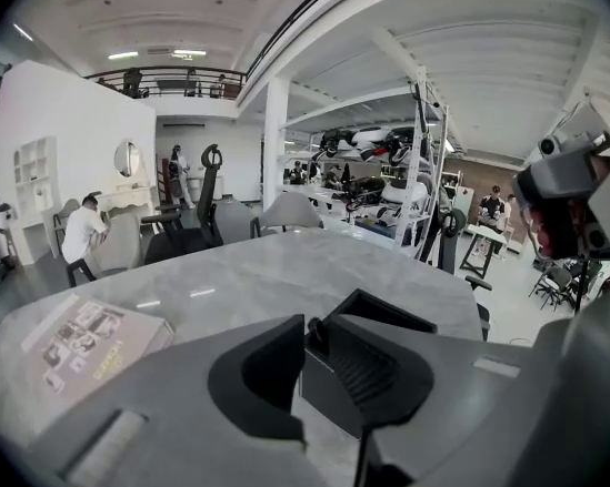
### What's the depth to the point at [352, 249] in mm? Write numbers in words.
Five hundred sixty-two millimetres

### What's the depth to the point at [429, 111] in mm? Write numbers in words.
Eight hundred seventy-eight millimetres

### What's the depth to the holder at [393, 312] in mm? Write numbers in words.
One hundred forty-five millimetres

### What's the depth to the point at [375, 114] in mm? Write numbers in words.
One thousand two hundred fifty-three millimetres

